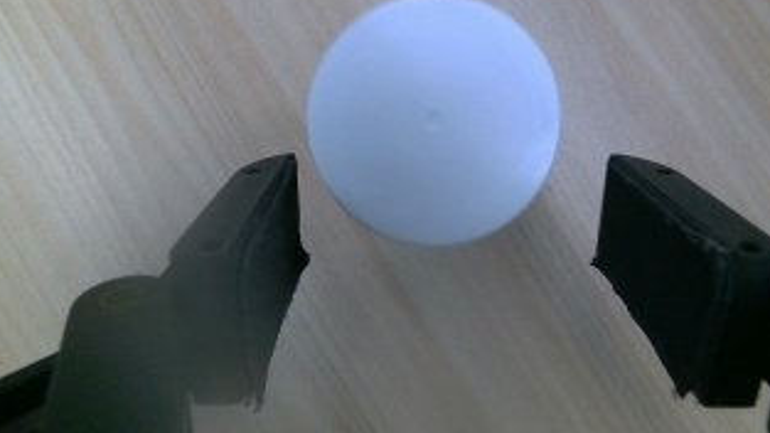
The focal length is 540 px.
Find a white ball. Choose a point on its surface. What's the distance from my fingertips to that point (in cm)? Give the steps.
Where the fingertips would meet: at (444, 190), depth ~ 11.2 cm
White ball: at (434, 94), depth ~ 8.5 cm
Forward = object depth - fingertip depth = 8.5 - 11.2 = -2.7 cm
Right of the fingertips ~ -0.4 cm
Down from the fingertips ~ -1.7 cm
Distance = sqrt(forward**2 + right**2 + down**2) = sqrt((-2.7)**2 + (-0.4)**2 + (-1.7)**2) = 3.2 cm
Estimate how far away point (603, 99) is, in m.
0.140
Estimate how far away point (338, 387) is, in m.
0.146
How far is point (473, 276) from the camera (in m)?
0.143
